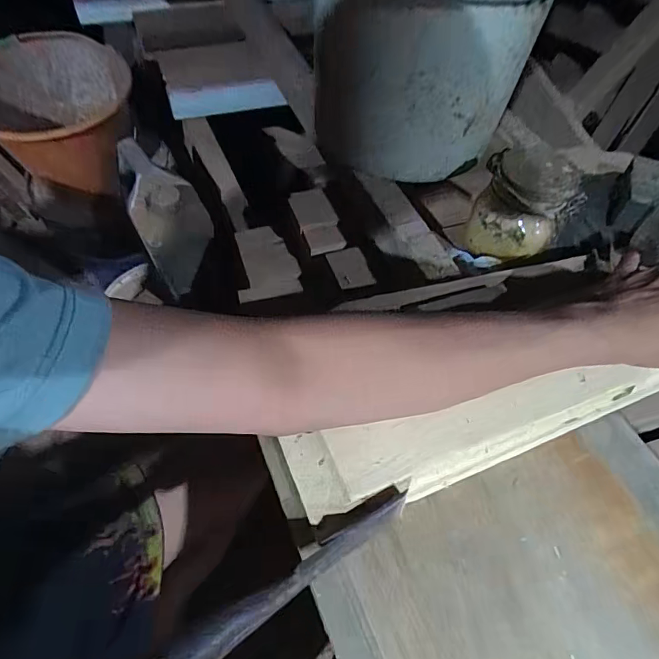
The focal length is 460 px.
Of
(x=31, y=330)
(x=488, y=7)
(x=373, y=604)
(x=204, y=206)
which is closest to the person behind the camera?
(x=31, y=330)

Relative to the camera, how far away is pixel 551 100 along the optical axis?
86.2 centimetres

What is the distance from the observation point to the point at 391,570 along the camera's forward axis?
0.290 meters

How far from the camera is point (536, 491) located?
1.072 feet

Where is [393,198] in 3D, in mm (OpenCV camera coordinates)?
(83, -170, 599)

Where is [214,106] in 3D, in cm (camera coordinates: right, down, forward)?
(-23.2, -45.2, 93.3)

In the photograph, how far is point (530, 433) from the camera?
1.082 feet

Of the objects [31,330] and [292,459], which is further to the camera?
[292,459]

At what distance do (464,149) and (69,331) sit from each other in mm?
512

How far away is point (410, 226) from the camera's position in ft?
1.865

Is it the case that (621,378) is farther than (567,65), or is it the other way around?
(567,65)

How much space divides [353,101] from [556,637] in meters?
0.661

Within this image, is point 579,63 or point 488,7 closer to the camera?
point 488,7

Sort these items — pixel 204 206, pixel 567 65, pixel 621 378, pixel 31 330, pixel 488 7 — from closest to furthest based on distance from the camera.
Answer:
pixel 31 330 < pixel 621 378 < pixel 488 7 < pixel 204 206 < pixel 567 65

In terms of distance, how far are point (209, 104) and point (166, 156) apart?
19.0cm

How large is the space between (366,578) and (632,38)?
0.956 m

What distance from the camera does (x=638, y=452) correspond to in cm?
35.8

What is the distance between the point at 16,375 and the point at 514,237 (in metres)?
0.535

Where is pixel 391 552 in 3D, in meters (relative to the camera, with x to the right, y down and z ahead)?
(0.040, 0.142, 0.295)

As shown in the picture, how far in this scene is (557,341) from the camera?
313mm

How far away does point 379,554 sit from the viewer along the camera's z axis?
29.3 cm

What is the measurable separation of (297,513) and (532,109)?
87.0cm

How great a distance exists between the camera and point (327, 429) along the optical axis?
0.308 m
